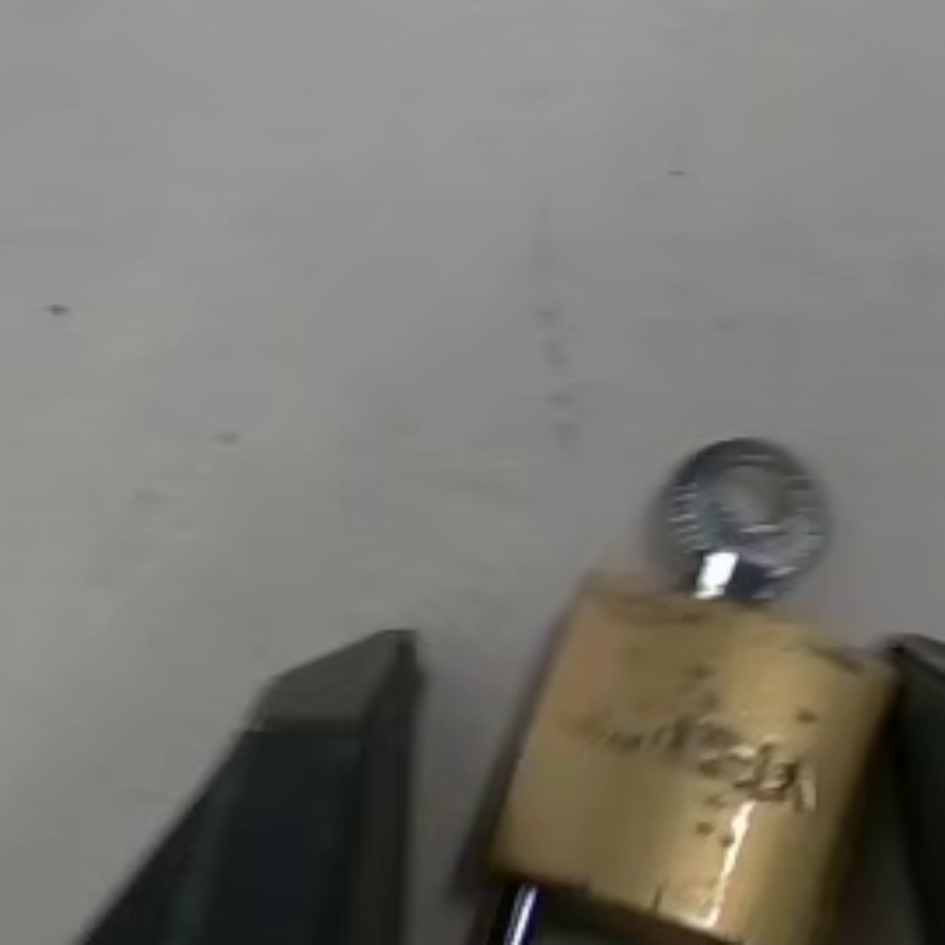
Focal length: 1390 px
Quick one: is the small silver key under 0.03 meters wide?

Yep

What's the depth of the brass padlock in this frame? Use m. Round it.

Approximately 0.09 meters.

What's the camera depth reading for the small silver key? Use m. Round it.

It's about 0.11 meters away.

